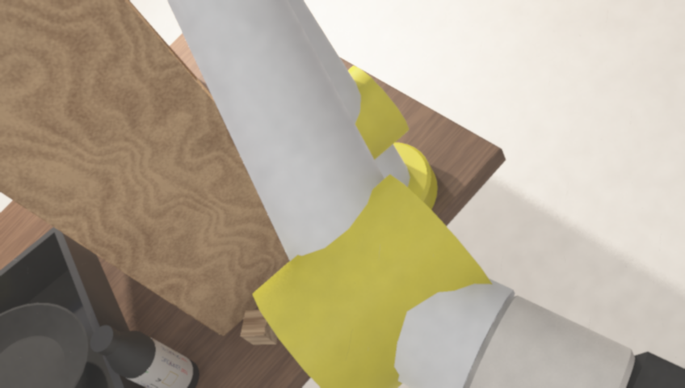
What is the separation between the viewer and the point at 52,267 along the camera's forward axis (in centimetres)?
103.3

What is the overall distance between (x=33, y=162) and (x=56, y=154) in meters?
0.02

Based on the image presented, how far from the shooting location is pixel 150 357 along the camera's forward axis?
78.6 centimetres

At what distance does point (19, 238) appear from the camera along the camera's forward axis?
1.14 meters

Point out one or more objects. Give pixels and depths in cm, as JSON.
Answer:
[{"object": "bottle", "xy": [144, 359], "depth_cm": 77.8}]

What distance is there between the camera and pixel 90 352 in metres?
0.95

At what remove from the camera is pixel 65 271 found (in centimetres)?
104.9

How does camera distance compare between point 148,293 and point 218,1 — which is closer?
point 218,1

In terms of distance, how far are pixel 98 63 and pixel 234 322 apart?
0.41 m

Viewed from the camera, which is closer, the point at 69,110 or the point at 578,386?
the point at 578,386

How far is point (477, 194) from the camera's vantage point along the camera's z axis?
1590 millimetres

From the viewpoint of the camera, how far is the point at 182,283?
30.89 inches

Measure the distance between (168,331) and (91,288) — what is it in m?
0.12

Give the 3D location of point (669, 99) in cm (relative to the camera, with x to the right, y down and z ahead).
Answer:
(71.5, -20.8, 152.2)

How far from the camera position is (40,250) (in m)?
1.00

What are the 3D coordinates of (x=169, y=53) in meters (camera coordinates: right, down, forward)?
(-0.151, -0.122, 0.607)

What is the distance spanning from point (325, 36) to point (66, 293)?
60.5 cm

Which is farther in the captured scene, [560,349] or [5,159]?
[5,159]
